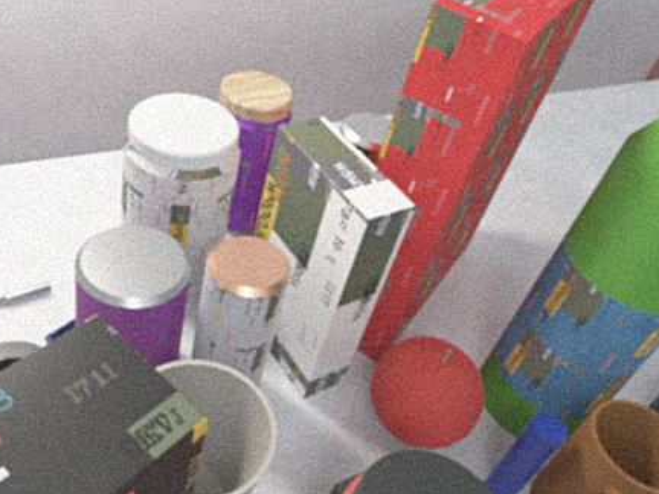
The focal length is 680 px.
Query: For the surface at (215, 61) and the cylinder @ (525, 456), which is farther from the camera?
Result: The surface at (215, 61)
Query: I need the actual distance from the can @ (241, 305) to the cylinder @ (525, 456), not the on-screen one.
Result: 21.0 centimetres
Query: Can you tell how much farther the camera is from the surface at (408, 330) than from the surface at (353, 205)?
Result: 19.1 centimetres
Query: which one closer to camera, the can @ (241, 305) or the surface at (139, 5)?
Result: The can @ (241, 305)
